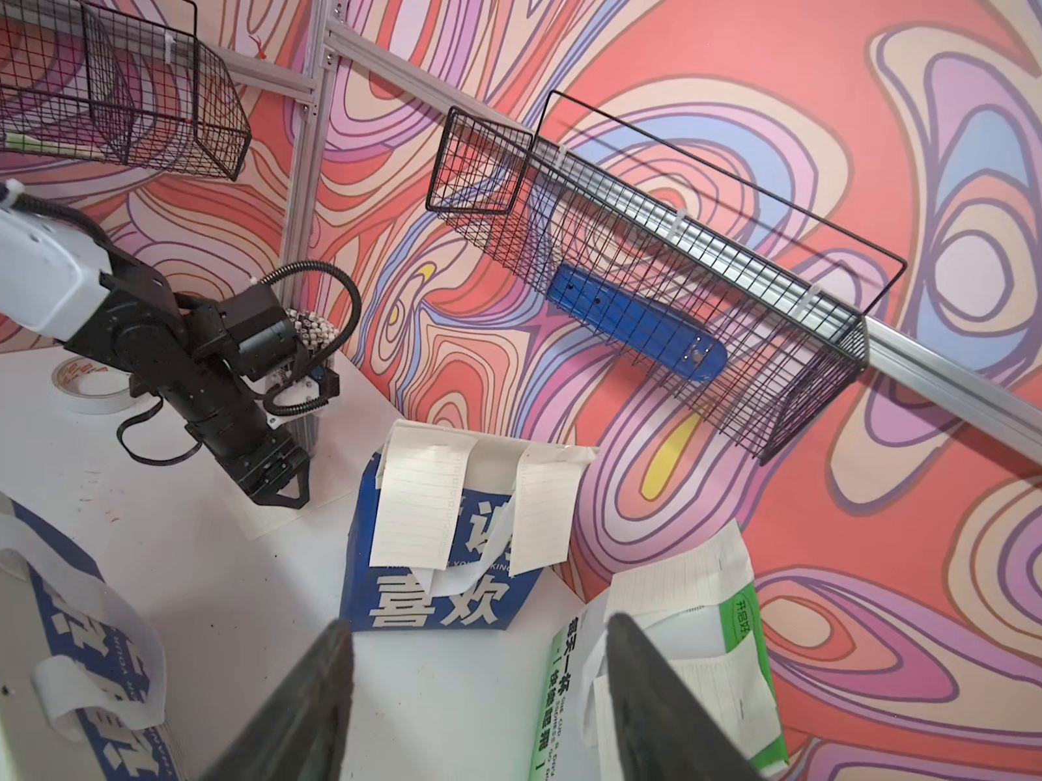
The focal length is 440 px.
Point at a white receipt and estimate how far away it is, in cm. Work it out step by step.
Pixel: (424, 459)
Edge pixels: (380, 491), (459, 509)
Size in pixels = sqrt((459 - 380)^2 + (509 - 491)^2) = 81 px
Physical size ≈ 7.1 cm
Depth = focal length * physical size / size in pixels = 440 * 7.1 / 81 = 38.6 cm
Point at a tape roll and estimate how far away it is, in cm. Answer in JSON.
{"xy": [108, 402], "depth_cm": 55.8}
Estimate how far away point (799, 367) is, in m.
0.43
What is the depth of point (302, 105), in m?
0.72
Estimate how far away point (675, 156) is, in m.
0.46
